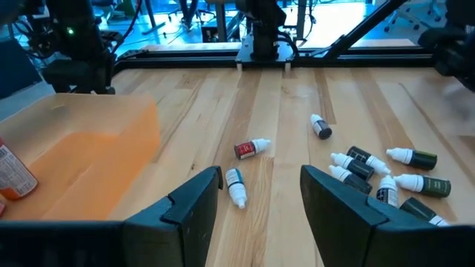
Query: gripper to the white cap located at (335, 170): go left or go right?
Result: right
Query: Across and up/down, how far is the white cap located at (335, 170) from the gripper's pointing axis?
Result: 9.7 centimetres right, 7.2 centimetres down
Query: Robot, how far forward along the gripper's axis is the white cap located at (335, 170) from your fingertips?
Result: 14.2 centimetres
